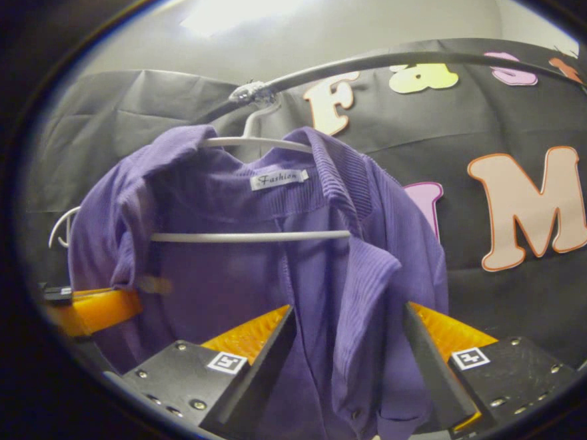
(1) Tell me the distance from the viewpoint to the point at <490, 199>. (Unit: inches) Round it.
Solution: 12 inches
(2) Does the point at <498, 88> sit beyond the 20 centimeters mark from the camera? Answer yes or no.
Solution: Yes
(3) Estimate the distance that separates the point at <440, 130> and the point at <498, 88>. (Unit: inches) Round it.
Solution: 12 inches
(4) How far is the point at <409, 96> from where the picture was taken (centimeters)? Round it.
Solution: 47 centimeters
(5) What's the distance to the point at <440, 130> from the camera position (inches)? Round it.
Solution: 16 inches
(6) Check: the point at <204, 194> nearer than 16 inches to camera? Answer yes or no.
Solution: Yes
